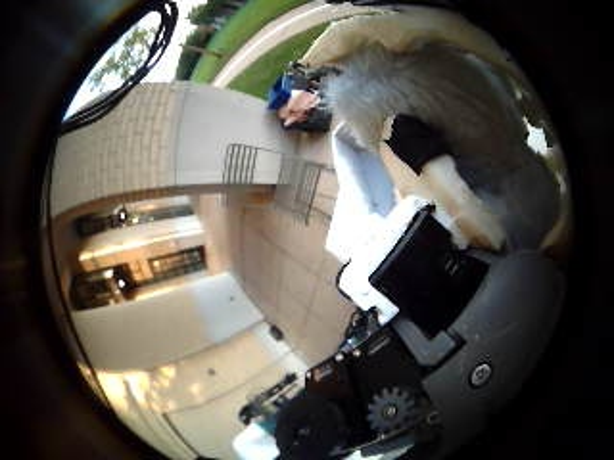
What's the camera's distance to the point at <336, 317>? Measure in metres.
roughly 1.536 metres

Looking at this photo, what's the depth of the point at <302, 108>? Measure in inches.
roughly 39.4 inches

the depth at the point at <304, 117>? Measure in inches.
roughly 43.1 inches

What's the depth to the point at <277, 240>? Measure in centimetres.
roughly 202.8 centimetres

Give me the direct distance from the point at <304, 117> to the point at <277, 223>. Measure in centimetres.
roughly 132.0 centimetres

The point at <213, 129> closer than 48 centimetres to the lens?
no

